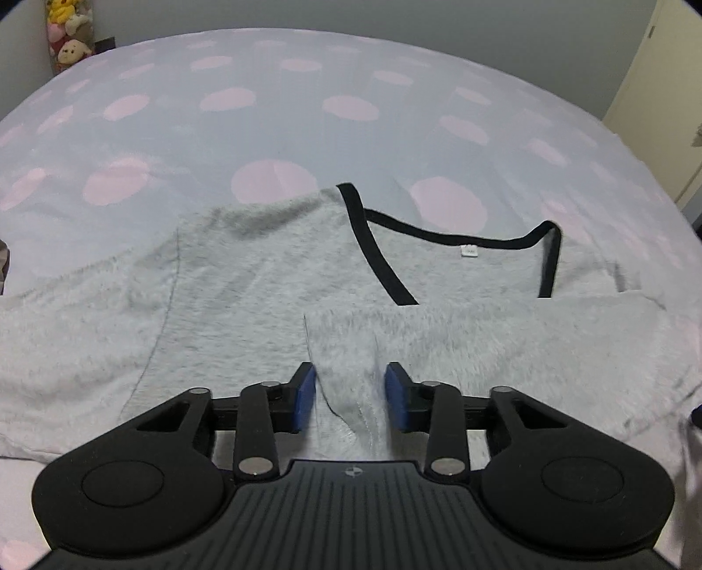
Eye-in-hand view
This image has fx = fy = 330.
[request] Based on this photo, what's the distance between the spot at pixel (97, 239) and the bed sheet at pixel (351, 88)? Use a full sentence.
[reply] Measured in 3D, the distance from the spot at pixel (97, 239) to the bed sheet at pixel (351, 88) is 353 mm.
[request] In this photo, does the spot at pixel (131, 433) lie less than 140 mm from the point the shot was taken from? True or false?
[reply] true
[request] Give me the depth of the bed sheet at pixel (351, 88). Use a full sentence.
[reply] The distance between the lens and the bed sheet at pixel (351, 88) is 376 mm.
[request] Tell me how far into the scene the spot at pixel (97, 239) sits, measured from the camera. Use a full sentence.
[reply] The range from the camera to the spot at pixel (97, 239) is 182 mm.
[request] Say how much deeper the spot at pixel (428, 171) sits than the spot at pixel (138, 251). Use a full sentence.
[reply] Relative to the camera, the spot at pixel (428, 171) is deeper than the spot at pixel (138, 251) by 107 mm.
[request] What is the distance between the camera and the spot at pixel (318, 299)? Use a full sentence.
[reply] In camera coordinates, the spot at pixel (318, 299) has a depth of 185 mm.
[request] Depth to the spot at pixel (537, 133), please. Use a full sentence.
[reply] The picture puts the spot at pixel (537, 133) at a depth of 432 mm.
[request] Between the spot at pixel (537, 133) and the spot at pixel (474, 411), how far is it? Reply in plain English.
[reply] Straight-line distance, the spot at pixel (474, 411) to the spot at pixel (537, 133): 522 mm.
